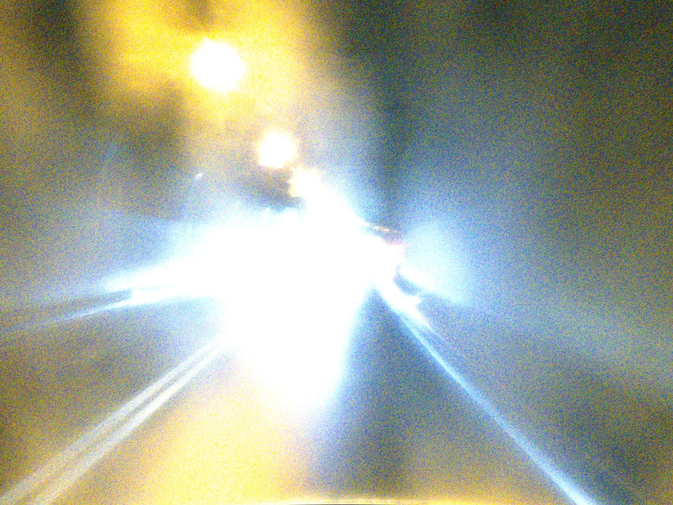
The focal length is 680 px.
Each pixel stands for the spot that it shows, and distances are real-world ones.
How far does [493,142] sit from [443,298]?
7.17 meters

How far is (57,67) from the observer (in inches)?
509

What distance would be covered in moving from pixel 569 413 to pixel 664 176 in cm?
262

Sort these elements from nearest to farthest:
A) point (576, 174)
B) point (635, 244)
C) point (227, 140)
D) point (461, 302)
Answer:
point (635, 244), point (576, 174), point (461, 302), point (227, 140)

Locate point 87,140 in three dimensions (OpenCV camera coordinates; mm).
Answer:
(-6671, -2858, 18246)

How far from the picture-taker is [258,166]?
102ft

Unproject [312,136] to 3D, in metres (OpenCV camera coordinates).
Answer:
(-0.80, -3.63, 22.36)

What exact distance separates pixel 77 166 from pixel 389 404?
13722 millimetres

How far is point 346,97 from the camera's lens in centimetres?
1641

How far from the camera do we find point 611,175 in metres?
8.15

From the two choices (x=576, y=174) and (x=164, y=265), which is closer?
(x=576, y=174)

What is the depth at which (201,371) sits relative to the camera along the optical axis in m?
8.64

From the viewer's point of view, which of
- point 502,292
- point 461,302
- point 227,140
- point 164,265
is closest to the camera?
point 502,292

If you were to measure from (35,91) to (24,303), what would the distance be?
14.5ft

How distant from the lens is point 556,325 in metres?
9.78

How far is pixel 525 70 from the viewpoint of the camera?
10807 mm

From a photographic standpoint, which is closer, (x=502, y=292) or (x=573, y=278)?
(x=573, y=278)

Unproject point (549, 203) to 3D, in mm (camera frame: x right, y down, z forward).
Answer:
(3252, -713, 10346)

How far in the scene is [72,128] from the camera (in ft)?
55.3

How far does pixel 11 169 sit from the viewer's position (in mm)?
14696

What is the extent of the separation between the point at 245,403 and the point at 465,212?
12210mm

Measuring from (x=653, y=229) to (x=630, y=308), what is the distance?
35.5 inches

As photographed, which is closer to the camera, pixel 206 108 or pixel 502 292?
pixel 502 292
